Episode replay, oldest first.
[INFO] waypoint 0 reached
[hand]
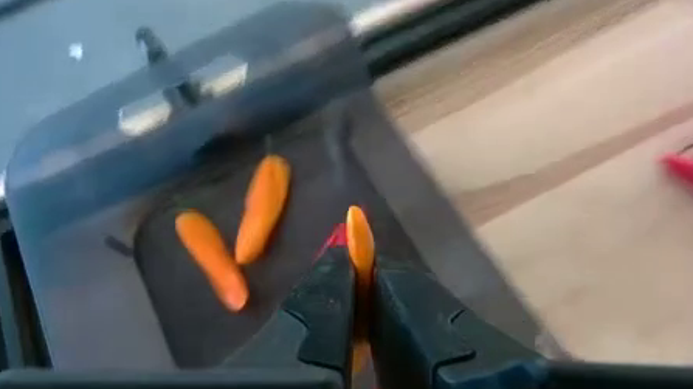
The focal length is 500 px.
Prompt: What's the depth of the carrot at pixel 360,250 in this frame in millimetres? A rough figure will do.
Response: 101 millimeters.

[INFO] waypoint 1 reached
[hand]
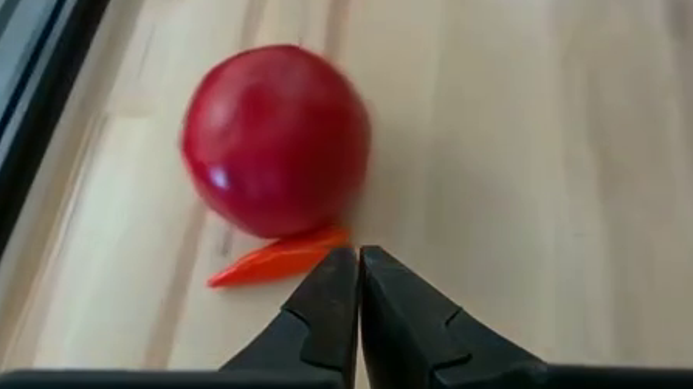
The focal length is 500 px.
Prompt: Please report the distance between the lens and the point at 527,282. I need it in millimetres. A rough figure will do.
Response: 176 millimeters.

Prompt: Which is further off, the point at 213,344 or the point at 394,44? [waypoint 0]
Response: The point at 394,44.

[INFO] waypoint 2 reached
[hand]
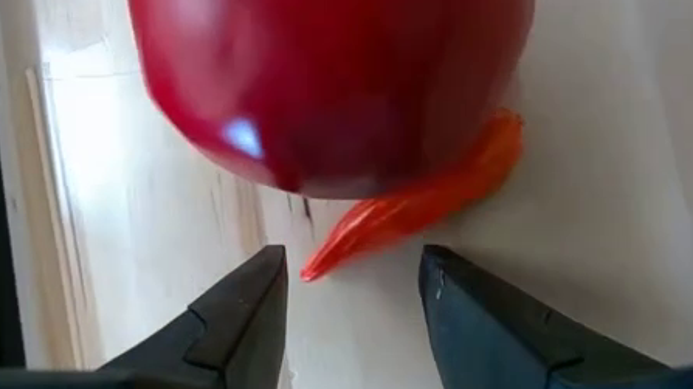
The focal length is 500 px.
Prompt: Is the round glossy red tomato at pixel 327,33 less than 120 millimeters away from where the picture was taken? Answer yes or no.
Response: Yes.

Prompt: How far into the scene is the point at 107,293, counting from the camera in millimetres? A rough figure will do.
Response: 141 millimeters.

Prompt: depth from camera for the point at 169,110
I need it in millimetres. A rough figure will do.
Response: 73 millimeters.

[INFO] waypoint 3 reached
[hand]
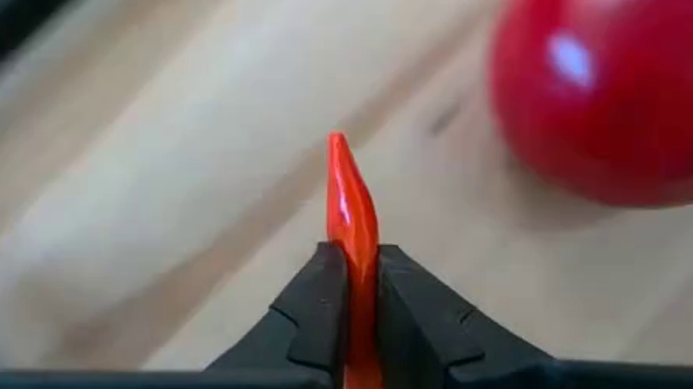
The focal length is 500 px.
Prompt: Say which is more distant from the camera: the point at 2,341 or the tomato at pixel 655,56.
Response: The point at 2,341.

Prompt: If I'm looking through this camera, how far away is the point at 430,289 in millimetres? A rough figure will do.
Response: 83 millimeters.

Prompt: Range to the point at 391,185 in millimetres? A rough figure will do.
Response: 140 millimeters.

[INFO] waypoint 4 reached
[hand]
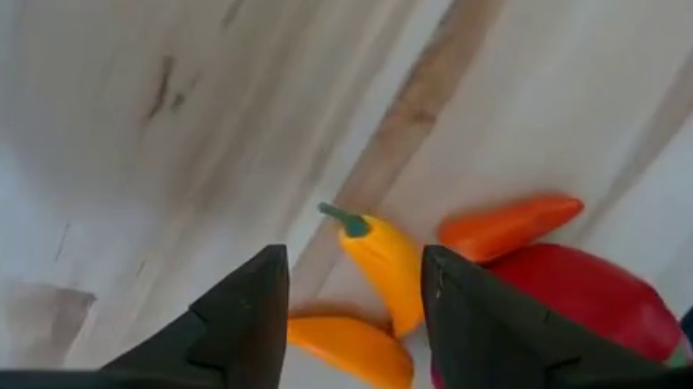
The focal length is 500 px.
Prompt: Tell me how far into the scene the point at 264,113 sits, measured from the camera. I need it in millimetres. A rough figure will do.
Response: 109 millimeters.

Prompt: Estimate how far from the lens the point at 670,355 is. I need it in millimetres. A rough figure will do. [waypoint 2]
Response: 95 millimeters.

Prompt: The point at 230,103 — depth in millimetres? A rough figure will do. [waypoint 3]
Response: 142 millimeters.

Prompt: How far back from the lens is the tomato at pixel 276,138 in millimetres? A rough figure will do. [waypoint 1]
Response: 156 millimeters.

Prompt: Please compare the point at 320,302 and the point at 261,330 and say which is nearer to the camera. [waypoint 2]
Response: The point at 261,330.

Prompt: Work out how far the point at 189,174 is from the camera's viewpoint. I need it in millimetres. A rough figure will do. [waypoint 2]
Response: 130 millimeters.

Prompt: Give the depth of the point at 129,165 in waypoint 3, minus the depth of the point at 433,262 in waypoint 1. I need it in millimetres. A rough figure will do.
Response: -45 millimeters.

